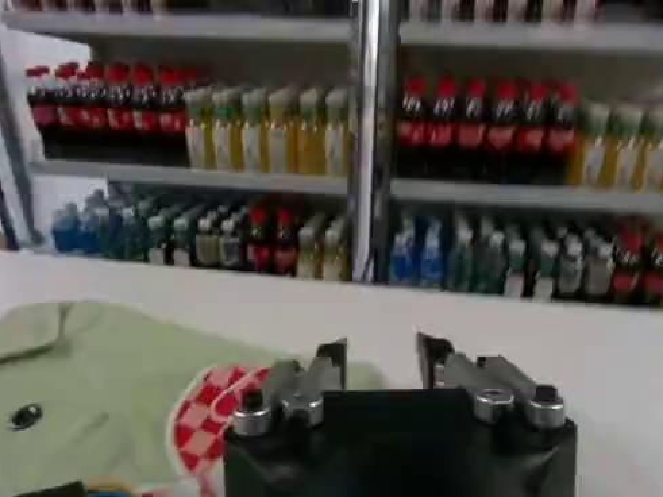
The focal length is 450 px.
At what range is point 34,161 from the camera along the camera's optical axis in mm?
1296

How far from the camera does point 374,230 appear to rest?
1105 mm

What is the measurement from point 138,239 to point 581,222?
4.189 feet

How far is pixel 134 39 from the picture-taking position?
1.442 m

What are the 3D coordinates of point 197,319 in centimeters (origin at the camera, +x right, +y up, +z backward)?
(-11.1, -6.0, -38.6)

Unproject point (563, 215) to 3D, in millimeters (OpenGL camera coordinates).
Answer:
(687, 98, -1262)

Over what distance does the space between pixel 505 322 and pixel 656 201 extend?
2.880 ft

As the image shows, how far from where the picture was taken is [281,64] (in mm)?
1374

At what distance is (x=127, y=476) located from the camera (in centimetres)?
24.1

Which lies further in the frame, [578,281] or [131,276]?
[578,281]

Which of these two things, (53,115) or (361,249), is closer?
(361,249)

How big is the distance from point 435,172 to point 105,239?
938 mm

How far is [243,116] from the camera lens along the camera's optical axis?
3.898 ft

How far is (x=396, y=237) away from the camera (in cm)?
118.4

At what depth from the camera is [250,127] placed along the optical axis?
1.163 metres

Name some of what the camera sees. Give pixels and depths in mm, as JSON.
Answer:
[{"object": "shirt", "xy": [85, 378], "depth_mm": 315}]

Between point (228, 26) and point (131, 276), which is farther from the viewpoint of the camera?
point (228, 26)

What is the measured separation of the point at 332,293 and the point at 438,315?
10.1 cm
